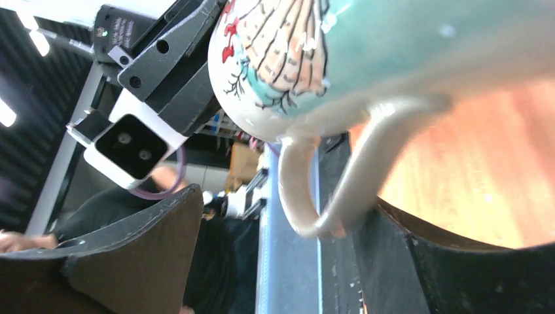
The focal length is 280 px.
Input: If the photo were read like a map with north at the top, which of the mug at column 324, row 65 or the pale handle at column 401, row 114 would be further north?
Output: The mug
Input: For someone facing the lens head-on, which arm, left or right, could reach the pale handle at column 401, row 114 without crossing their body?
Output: Left
